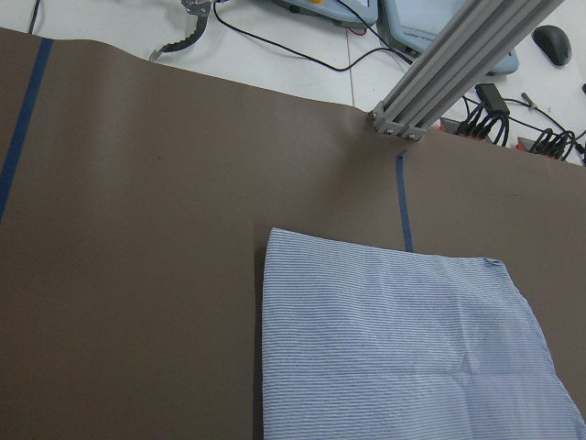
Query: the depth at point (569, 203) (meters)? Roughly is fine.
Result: Around 0.62 m
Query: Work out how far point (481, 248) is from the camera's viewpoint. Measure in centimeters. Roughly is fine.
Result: Around 52 cm
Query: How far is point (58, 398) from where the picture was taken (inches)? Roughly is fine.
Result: Around 12 in
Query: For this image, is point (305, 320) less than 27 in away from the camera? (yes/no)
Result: Yes
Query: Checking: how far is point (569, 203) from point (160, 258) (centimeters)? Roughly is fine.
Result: Around 57 cm
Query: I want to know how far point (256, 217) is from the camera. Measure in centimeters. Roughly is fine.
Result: Around 43 cm
